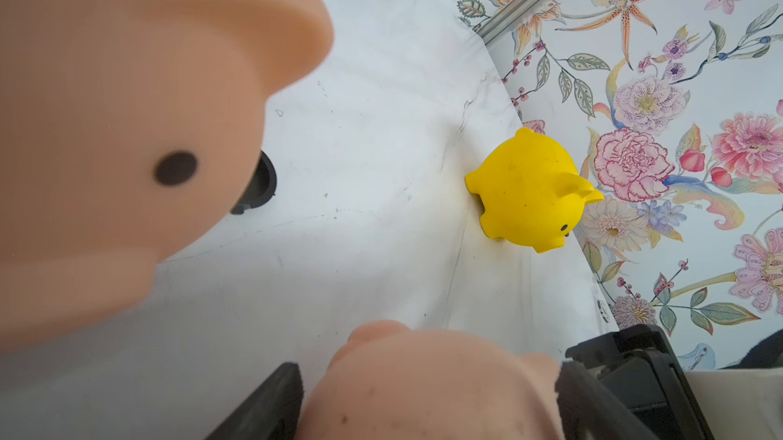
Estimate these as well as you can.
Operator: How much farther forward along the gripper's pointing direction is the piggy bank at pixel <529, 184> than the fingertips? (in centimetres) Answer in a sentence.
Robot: The piggy bank at pixel <529, 184> is 21.0 centimeters ahead.
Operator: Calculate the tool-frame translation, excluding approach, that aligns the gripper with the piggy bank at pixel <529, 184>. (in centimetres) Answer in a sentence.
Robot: The alignment correction needed for the piggy bank at pixel <529, 184> in gripper coordinates is 9.3 centimeters to the right and 3.0 centimeters down.
